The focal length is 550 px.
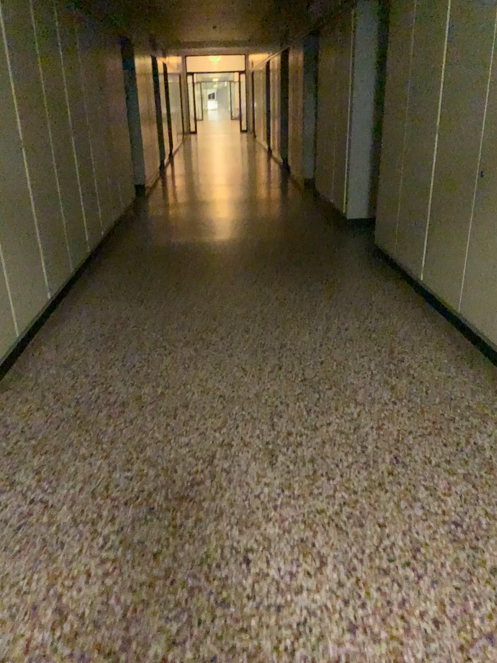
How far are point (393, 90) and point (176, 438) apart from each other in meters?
3.26

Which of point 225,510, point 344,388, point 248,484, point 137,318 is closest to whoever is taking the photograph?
point 225,510

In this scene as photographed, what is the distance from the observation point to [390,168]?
437cm

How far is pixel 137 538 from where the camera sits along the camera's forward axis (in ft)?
6.15

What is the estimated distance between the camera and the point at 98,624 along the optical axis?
1570mm

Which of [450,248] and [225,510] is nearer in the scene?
[225,510]

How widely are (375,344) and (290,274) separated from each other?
4.86 ft

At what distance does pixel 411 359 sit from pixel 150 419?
1471mm

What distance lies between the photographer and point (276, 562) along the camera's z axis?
5.79 feet

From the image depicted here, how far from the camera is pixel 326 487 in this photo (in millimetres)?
2098

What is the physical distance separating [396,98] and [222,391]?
109 inches

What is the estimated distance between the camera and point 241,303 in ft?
13.1

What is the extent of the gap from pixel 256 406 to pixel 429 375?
95cm

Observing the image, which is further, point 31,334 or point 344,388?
point 31,334

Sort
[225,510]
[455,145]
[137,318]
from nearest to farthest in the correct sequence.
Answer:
[225,510] < [455,145] < [137,318]

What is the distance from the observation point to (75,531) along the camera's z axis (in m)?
1.92

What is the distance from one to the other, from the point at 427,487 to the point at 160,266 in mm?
3377

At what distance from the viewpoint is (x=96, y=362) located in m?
3.16

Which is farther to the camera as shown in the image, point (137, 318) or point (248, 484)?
point (137, 318)

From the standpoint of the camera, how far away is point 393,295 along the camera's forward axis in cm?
405

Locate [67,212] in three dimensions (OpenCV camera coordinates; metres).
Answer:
(-1.37, -0.85, 4.19)

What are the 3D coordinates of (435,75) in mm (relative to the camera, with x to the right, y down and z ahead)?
(1157, -1537, 3395)

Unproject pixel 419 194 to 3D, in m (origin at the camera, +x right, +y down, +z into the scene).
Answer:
(1.18, -0.89, 3.77)
